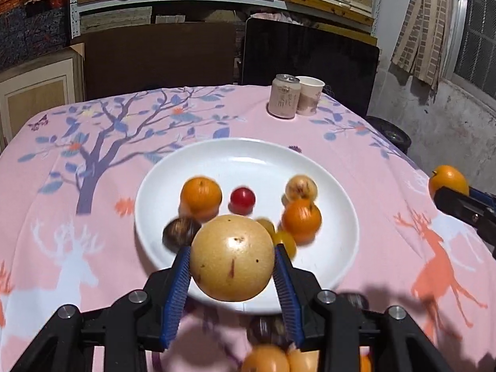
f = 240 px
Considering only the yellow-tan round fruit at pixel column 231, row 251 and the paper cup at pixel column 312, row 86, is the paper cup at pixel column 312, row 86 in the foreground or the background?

the background

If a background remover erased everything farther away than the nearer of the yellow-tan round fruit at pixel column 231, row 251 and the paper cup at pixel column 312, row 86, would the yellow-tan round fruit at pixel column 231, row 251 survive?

yes

